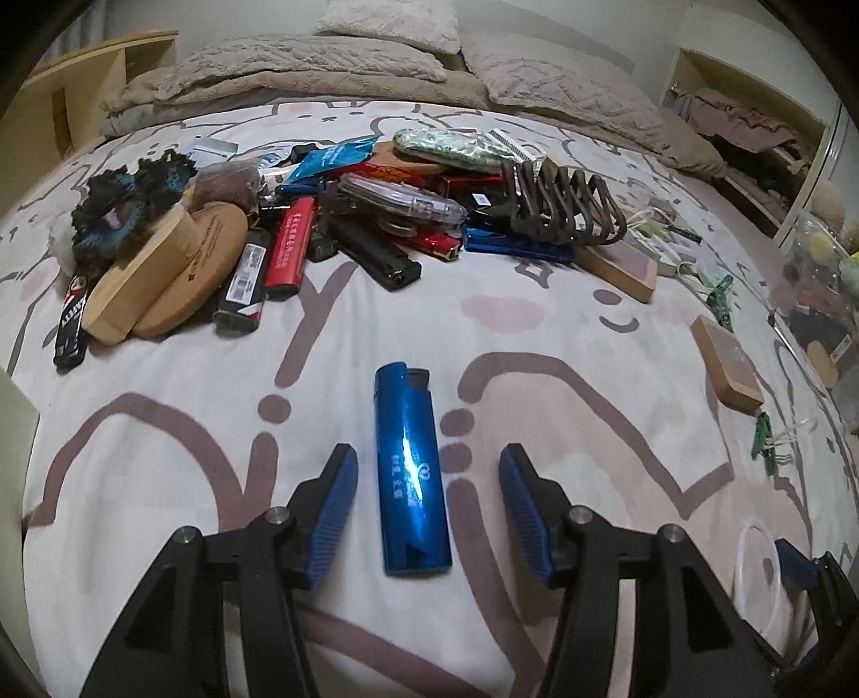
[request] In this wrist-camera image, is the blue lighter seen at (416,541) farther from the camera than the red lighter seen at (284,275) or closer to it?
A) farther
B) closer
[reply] B
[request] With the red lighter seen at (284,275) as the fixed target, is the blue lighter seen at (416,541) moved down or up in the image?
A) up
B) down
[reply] A
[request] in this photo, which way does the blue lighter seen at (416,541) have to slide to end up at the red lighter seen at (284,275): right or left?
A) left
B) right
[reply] A
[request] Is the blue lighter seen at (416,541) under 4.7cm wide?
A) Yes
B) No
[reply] A
